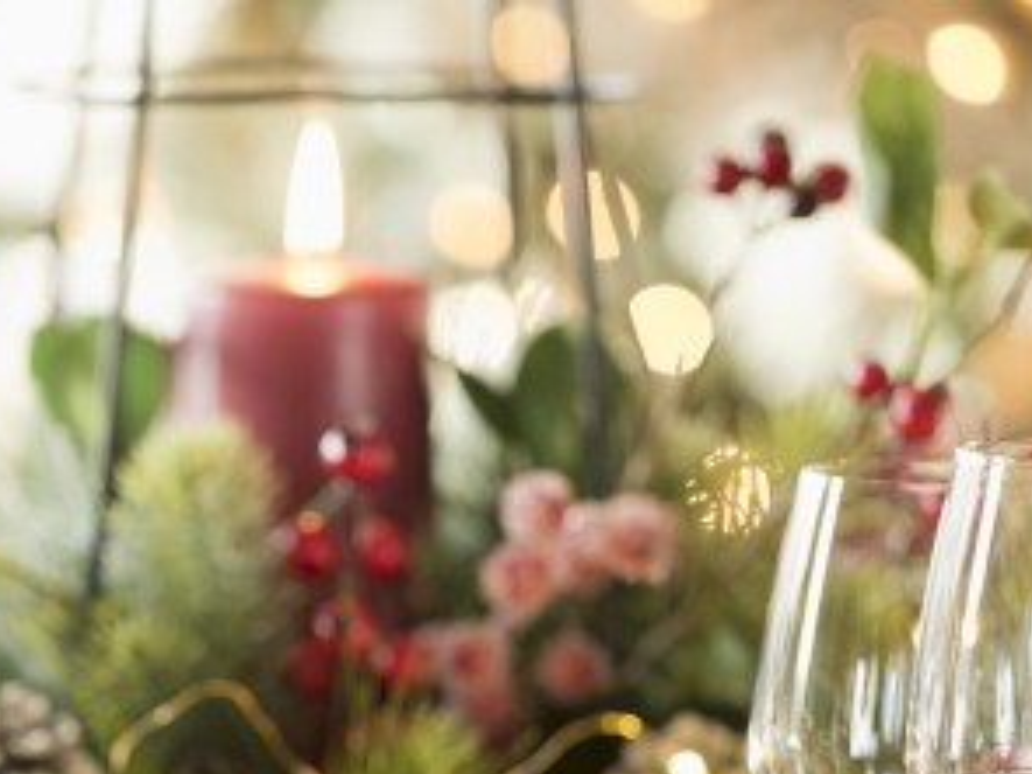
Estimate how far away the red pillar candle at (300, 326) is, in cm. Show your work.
Opposite edges: (302, 124), (302, 502)
Physical size ≈ 11.1 cm
Apparent size = 502 − 124 = 378 px
Focal length ≈ 6280 px
Depth = focal length × physical size ÷ apparent size = 6280 × 11.1 ÷ 378 = 184.4 cm
